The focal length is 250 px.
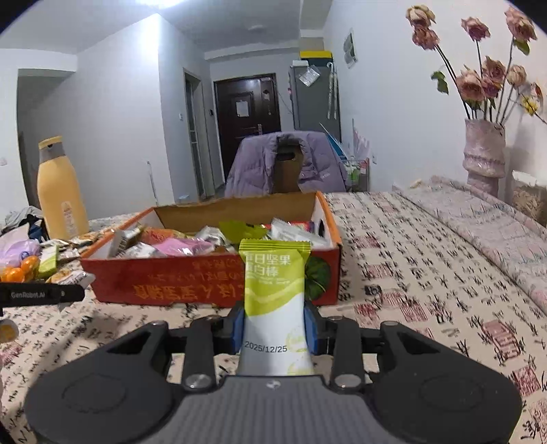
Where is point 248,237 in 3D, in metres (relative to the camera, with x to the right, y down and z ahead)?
(-0.031, -0.011, 0.302)

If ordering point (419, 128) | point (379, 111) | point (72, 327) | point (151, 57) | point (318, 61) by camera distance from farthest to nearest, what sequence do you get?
point (318, 61)
point (151, 57)
point (379, 111)
point (419, 128)
point (72, 327)

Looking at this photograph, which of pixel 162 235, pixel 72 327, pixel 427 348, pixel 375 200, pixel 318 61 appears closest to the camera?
pixel 427 348

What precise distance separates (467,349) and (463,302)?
7.7 centimetres

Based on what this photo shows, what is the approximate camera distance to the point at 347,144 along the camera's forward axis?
8.336 ft

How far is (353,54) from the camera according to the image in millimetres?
1667

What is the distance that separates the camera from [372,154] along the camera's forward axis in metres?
1.78

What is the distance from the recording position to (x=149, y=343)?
7.0 cm

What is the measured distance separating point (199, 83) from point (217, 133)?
1.13 metres

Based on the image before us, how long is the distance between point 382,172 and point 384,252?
151.2cm

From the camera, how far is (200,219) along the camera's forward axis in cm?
46.9

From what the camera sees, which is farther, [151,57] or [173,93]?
[173,93]

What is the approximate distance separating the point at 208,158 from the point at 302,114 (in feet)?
6.12

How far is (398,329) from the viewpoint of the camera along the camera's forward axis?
80 mm

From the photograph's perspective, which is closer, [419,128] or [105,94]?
[419,128]

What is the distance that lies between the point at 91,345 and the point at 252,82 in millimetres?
4932

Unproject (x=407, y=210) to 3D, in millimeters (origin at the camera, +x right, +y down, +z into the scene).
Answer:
(299, -81, 516)

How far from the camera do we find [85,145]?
7.864 ft

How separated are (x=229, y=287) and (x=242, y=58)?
4.96m

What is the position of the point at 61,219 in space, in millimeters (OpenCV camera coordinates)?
(-583, -74, 512)

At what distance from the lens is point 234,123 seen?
435.4 centimetres

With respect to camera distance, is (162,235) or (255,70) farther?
(255,70)

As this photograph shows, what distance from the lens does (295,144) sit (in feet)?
3.77
